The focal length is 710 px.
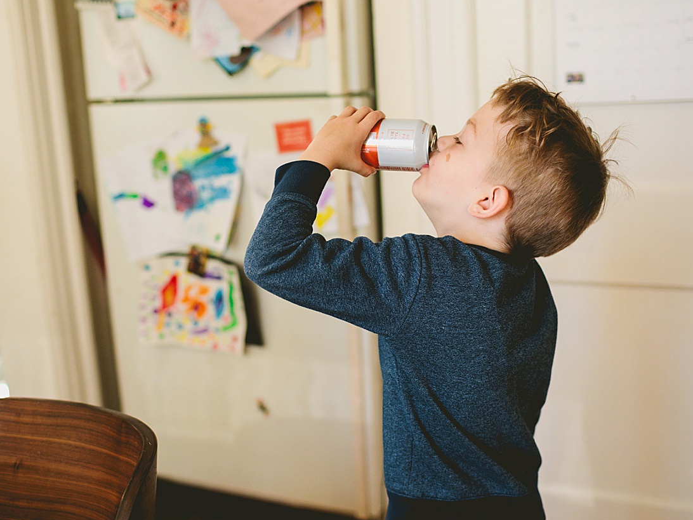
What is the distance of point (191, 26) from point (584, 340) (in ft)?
3.98

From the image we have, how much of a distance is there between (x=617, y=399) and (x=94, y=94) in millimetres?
1544

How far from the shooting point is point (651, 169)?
1512mm

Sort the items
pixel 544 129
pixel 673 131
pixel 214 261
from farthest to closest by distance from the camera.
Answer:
pixel 214 261
pixel 673 131
pixel 544 129

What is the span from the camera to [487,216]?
0.90 meters

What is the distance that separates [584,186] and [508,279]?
157 millimetres

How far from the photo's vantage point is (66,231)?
202 centimetres

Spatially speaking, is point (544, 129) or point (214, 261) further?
point (214, 261)

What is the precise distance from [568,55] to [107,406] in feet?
5.61

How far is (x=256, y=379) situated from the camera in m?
1.93

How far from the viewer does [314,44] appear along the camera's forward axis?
5.49 ft

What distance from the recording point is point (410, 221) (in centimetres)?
171

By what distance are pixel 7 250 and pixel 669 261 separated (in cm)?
173

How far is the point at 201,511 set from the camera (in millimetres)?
2062

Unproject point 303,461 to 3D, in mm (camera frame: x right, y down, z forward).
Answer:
(-116, 545, 1929)

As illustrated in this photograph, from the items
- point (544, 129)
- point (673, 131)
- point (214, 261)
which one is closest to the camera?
point (544, 129)

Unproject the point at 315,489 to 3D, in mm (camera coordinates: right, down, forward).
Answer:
(-84, 622, 1932)

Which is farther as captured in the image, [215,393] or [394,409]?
[215,393]

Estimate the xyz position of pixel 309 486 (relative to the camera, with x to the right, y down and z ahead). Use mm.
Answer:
(-101, 617, 1937)

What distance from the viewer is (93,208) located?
2126 mm

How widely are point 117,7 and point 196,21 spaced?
10.1 inches

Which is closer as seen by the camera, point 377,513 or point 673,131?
point 673,131

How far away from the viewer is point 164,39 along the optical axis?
1.81 m
